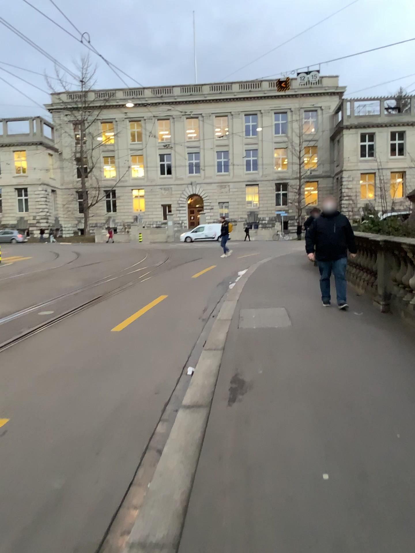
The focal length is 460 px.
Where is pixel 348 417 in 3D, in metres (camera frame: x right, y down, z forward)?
(1.01, 1.05, 3.28)

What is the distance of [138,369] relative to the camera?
486cm

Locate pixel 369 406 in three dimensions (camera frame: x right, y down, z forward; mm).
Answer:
(1227, 1022, 3443)

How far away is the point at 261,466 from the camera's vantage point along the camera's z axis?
2.69 metres

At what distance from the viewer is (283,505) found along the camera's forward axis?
7.61ft

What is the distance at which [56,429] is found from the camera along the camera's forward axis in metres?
3.51

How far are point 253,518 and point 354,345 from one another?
3102mm

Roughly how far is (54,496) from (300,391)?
204cm

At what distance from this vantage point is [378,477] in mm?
2521

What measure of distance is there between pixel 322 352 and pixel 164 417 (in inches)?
75.1

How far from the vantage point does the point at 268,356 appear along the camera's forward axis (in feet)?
15.6

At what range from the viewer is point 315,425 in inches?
125

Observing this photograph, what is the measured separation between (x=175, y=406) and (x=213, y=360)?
95 centimetres

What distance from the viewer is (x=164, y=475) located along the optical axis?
274 centimetres

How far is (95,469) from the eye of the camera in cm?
294

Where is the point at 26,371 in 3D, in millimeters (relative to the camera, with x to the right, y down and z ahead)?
(-1889, 1058, 4785)
